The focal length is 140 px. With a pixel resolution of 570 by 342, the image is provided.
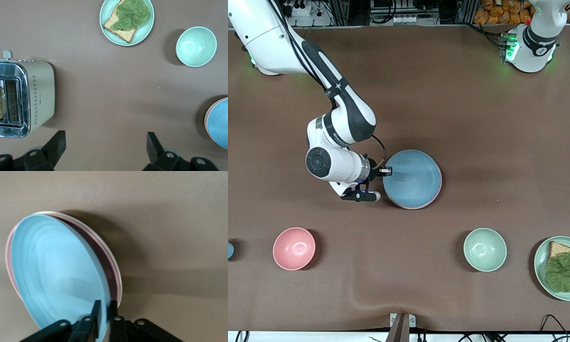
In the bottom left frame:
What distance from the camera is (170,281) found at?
0.604ft

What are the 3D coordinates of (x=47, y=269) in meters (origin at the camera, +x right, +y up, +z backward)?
(-0.104, -0.020, -0.211)

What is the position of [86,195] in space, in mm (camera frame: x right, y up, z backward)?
(-36, 78, -175)

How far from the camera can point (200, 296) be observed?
179 mm

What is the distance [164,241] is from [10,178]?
0.238m

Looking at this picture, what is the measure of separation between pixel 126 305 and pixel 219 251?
14.5cm

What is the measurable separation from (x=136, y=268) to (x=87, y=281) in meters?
0.070

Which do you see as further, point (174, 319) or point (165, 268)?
point (174, 319)

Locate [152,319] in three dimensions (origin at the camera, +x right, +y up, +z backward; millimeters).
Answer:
(58, -96, -211)

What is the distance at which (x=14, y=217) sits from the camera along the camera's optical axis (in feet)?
0.739

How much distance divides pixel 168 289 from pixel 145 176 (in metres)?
0.145

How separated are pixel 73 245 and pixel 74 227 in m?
0.026

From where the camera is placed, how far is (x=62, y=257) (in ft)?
0.639

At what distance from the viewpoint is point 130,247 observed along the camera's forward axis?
0.597 feet

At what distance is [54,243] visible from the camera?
0.190 metres

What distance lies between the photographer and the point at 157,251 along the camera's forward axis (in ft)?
0.576

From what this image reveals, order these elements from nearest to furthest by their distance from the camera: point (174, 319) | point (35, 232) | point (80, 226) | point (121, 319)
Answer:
point (121, 319) < point (80, 226) < point (35, 232) < point (174, 319)

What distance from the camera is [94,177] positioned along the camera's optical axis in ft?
0.537

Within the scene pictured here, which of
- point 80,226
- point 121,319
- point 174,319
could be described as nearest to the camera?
point 121,319

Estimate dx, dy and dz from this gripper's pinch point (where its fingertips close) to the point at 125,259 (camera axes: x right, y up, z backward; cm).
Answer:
(2.6, 5.7, -2.6)

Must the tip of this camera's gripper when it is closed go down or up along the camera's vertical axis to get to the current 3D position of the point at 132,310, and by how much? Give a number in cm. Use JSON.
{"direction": "down", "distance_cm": 2.6}

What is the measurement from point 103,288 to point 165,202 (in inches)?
4.54

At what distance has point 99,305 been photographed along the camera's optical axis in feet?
0.476

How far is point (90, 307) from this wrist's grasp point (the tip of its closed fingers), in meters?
0.041

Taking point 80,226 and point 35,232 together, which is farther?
point 35,232

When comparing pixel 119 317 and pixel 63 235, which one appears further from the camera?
pixel 63 235

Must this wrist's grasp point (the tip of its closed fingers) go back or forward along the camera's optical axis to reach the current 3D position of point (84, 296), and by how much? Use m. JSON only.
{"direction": "forward", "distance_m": 0.036}
